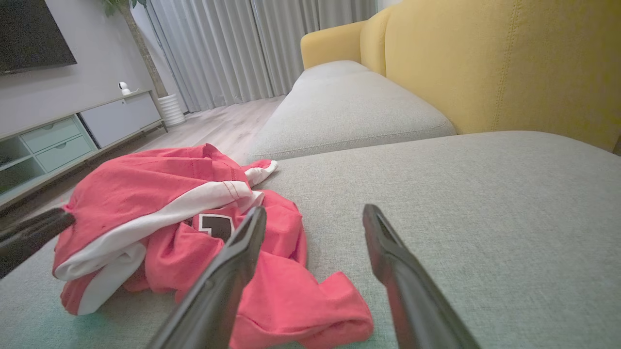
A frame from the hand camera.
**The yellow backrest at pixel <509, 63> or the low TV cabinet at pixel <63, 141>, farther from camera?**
low TV cabinet

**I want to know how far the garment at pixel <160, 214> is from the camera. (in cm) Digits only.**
19.4

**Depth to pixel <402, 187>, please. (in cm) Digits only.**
27.8

